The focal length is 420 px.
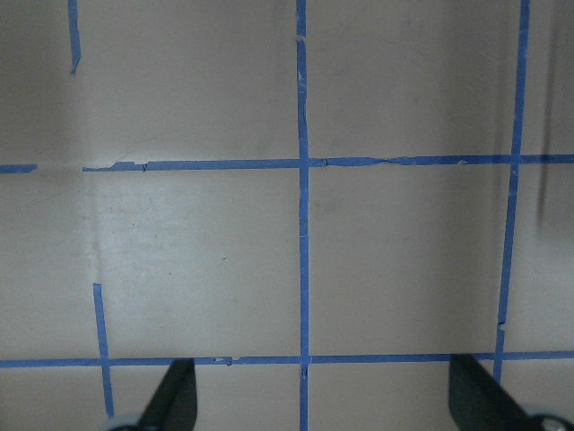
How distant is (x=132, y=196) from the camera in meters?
0.478

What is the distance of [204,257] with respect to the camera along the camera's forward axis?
1.612 ft

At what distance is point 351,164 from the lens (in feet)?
1.547

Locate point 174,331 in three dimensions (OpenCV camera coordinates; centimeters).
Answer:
(-13.9, 14.1, 50.8)

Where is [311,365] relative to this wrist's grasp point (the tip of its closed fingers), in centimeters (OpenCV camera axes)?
(1.6, 12.8, 35.6)

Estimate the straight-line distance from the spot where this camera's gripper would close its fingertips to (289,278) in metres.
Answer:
0.337

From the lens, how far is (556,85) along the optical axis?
17.95 inches

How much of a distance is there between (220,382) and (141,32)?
417mm

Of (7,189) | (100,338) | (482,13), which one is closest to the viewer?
(482,13)

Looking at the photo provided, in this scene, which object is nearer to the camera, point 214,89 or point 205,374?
point 214,89

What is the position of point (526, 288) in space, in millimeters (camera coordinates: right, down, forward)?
(285, 87, 498)

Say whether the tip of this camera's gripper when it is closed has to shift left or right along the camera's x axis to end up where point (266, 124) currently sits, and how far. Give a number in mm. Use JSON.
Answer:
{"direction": "left", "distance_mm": 36}

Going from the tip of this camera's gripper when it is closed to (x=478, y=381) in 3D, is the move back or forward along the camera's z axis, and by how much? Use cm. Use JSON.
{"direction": "back", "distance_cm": 3.7}

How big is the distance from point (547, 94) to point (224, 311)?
1.449ft

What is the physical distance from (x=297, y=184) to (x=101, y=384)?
0.350 meters

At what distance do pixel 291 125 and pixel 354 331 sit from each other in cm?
25.7

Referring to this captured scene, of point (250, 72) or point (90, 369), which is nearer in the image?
point (250, 72)

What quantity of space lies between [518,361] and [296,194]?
13.64 inches

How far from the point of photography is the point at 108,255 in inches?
19.32

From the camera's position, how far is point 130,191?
18.78 inches

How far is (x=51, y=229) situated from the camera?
19.09 inches

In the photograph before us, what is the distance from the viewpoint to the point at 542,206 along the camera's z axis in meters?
0.480

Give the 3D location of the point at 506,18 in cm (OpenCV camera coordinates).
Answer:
(23.2, -21.1, 44.3)

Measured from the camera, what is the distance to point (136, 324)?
0.506m

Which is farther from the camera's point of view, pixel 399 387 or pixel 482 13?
pixel 399 387

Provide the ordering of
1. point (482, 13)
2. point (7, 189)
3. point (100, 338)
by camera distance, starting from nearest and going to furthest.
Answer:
point (482, 13)
point (7, 189)
point (100, 338)

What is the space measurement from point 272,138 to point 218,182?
0.079m
